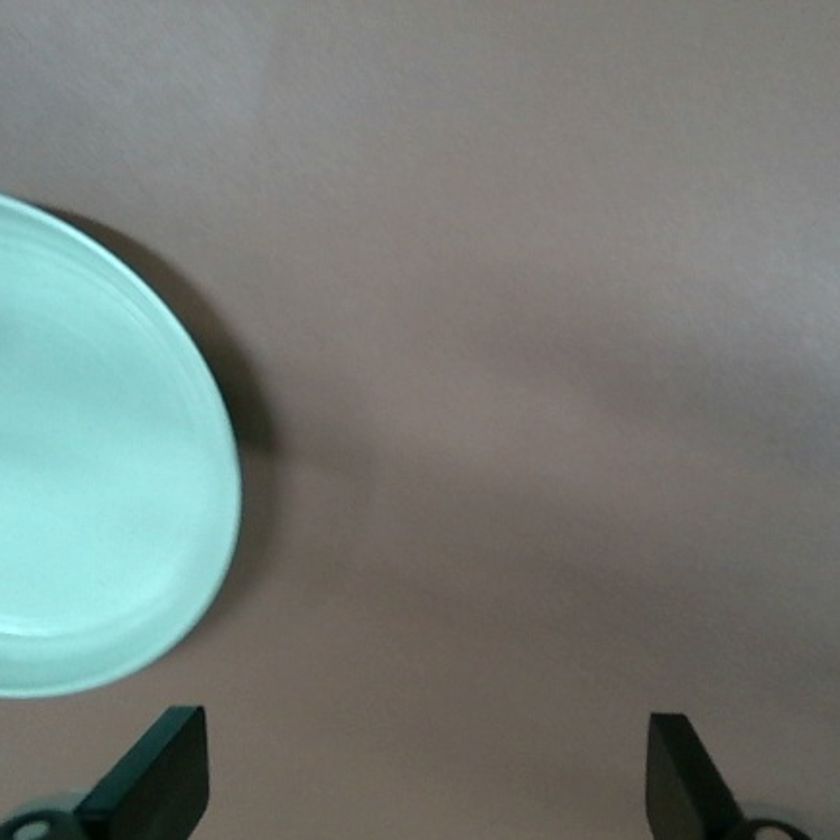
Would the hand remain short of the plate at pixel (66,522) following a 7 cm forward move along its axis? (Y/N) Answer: Y.
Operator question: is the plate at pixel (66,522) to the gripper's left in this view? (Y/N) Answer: Y.
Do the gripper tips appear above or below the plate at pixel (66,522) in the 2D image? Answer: Below.
